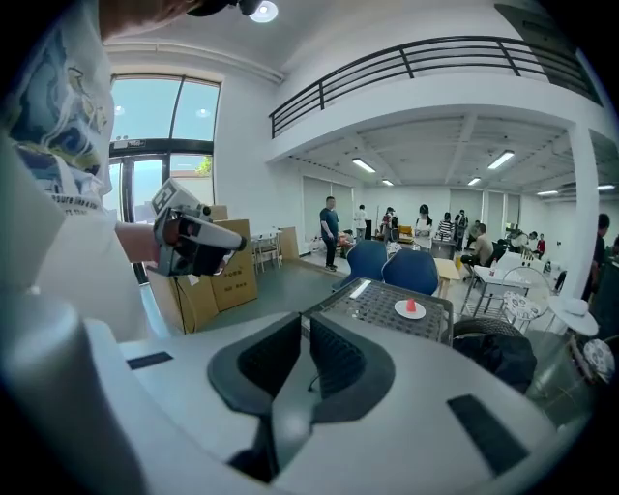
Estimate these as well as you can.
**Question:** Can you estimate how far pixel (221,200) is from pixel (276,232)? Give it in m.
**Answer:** 1.36

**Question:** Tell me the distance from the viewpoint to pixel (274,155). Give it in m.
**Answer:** 3.06

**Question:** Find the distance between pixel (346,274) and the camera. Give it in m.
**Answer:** 3.01

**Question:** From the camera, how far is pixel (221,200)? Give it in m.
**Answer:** 2.77

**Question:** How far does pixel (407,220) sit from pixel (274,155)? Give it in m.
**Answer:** 5.71

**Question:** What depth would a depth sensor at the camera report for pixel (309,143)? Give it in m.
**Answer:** 2.46

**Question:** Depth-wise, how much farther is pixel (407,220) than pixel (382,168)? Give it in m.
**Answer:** 1.28

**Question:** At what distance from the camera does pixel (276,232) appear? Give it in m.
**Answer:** 3.23

